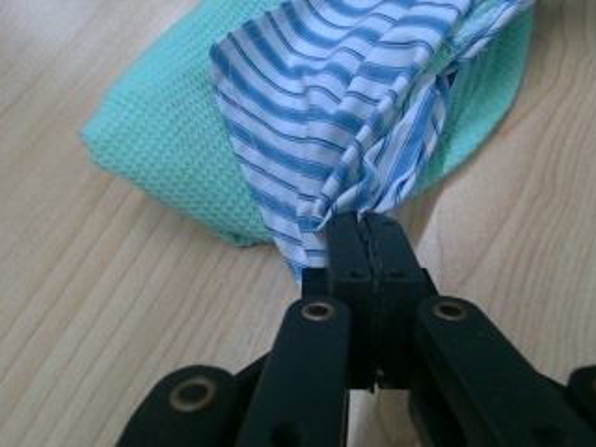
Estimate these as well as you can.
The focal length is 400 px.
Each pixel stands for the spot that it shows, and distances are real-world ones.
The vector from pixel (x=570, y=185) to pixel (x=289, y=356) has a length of ten centimetres.
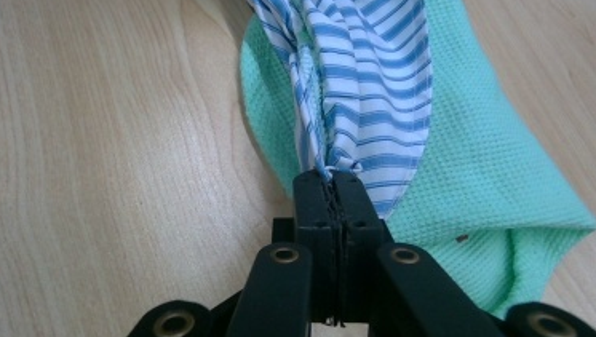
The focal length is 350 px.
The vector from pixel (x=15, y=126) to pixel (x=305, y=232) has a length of ten centimetres.
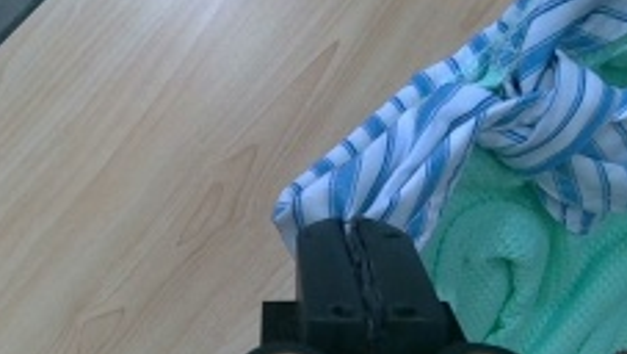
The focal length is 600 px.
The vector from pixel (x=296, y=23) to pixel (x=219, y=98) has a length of six centimetres.
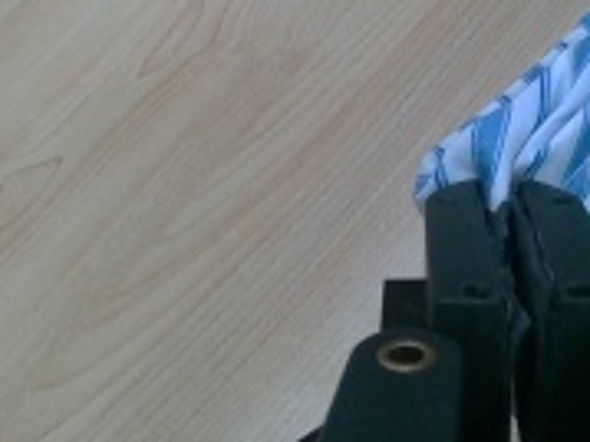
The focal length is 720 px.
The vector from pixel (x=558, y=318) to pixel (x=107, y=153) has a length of twenty centimetres.
